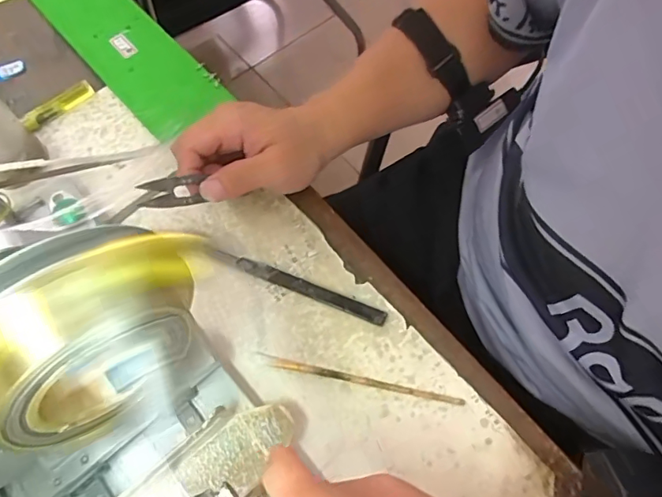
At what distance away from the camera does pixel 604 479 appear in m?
0.29

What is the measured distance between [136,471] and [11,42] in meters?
0.46

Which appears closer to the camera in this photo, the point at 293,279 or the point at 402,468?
the point at 402,468

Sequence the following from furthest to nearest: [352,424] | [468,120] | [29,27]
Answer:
[29,27] > [468,120] > [352,424]

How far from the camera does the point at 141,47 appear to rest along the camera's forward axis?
51.4cm

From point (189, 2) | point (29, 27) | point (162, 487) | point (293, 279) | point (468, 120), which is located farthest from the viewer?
point (189, 2)

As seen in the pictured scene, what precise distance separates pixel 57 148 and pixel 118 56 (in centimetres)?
11.2

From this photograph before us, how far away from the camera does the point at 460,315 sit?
0.51m

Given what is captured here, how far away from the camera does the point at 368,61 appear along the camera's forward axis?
0.44 metres

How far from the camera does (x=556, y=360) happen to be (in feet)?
1.22

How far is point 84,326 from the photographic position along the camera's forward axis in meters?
0.20

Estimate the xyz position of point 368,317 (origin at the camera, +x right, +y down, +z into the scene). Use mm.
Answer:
(29, 53, 387)

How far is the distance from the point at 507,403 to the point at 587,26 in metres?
0.25

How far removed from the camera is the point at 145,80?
1.630ft

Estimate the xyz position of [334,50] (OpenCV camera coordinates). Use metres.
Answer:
(0.011, -0.545, 1.401)

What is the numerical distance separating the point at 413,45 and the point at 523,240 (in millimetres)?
193

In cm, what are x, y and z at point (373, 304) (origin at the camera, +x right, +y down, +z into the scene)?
(3.4, 4.4, 40.0)

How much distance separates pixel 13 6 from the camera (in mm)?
564

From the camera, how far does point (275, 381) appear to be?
1.238 ft

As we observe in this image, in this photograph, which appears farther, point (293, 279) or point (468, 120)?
point (468, 120)

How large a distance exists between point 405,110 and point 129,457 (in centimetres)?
34.7

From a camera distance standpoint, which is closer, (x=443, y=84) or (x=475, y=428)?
(x=475, y=428)

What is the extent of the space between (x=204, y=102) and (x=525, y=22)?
280mm
